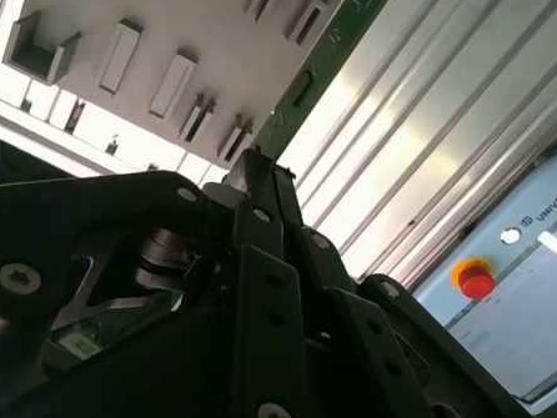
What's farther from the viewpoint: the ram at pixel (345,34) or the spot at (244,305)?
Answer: the ram at pixel (345,34)
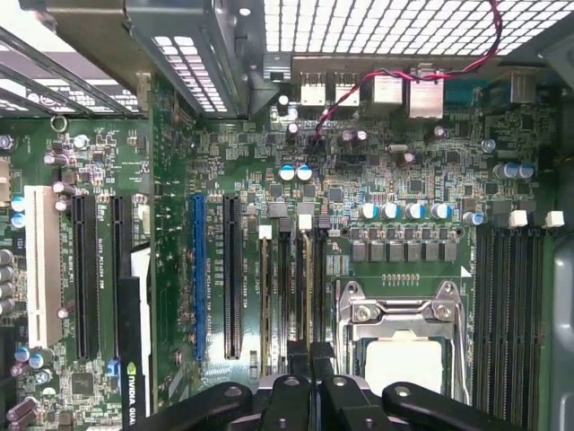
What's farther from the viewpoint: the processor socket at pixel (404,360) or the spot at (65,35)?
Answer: the processor socket at pixel (404,360)
